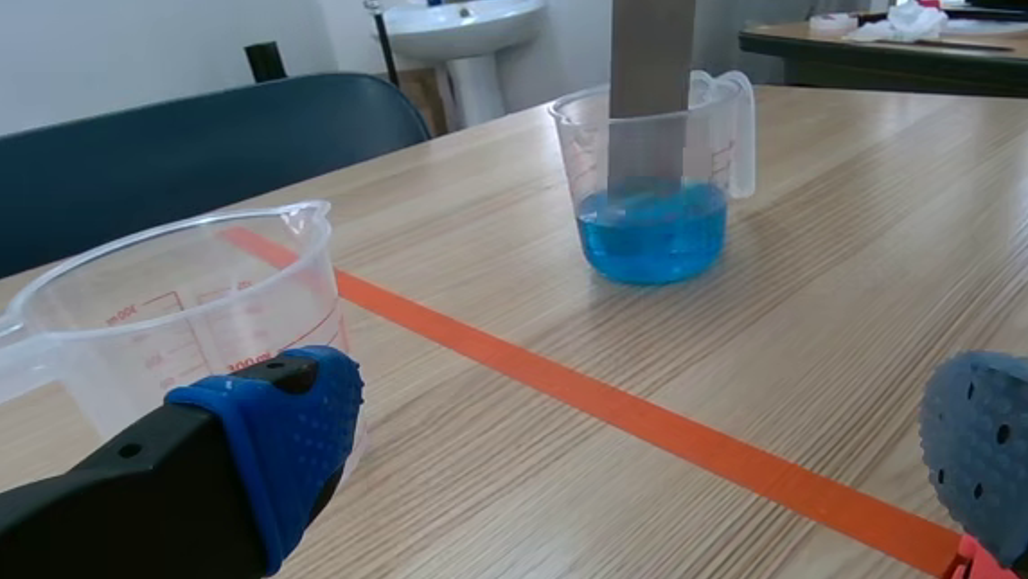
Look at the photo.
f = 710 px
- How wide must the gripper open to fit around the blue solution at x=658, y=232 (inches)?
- Best guess: 2.8 inches.
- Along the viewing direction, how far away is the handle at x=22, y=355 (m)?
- Close to 0.184 metres.
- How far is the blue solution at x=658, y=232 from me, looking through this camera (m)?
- Somewhere near 0.341 metres.
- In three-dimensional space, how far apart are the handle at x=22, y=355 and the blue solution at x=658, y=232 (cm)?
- Roughly 25.3 centimetres.
